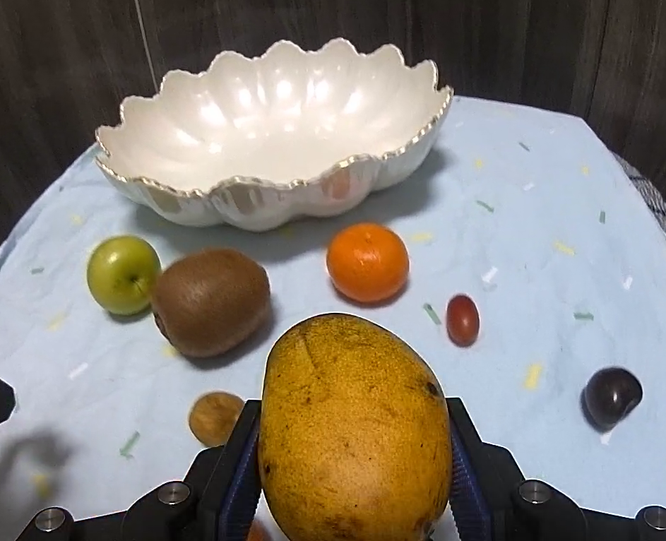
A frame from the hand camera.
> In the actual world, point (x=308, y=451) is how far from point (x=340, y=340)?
Estimated: 3.1 centimeters.
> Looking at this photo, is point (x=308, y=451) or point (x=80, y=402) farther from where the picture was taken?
Point (x=80, y=402) lies farther out.
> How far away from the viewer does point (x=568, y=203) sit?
Maybe 29.6 centimeters.
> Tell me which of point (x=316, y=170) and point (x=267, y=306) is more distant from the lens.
Point (x=316, y=170).
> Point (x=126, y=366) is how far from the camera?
It's about 22.1 centimeters away.
